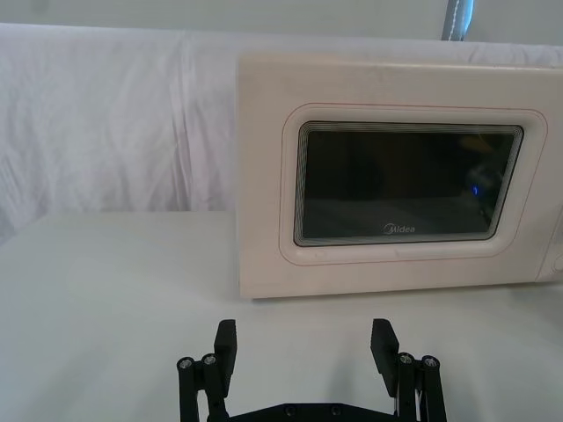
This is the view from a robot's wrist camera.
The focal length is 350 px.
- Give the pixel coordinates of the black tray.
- I can't find the black tray in this picture.
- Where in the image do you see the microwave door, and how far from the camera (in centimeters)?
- (396, 185), 35cm
